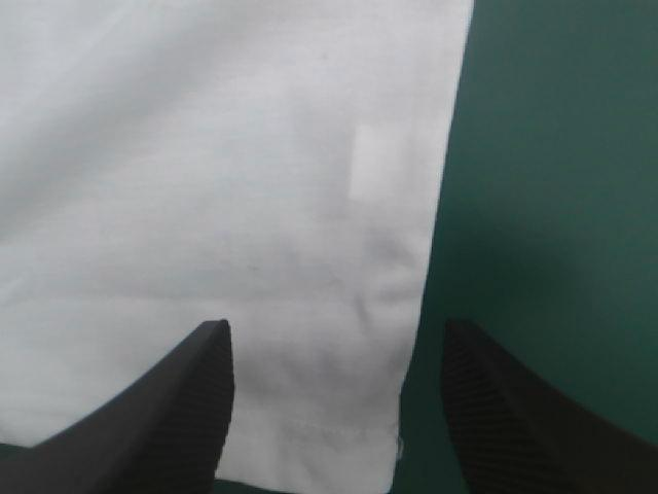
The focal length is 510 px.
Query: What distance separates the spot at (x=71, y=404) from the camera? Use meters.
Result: 0.159
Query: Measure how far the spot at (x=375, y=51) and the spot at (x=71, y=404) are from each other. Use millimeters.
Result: 138
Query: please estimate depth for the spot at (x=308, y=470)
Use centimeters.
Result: 15.3
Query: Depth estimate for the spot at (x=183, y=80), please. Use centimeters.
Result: 13.6
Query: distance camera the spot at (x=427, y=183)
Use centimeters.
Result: 13.2
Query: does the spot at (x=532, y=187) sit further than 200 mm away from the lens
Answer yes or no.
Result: no
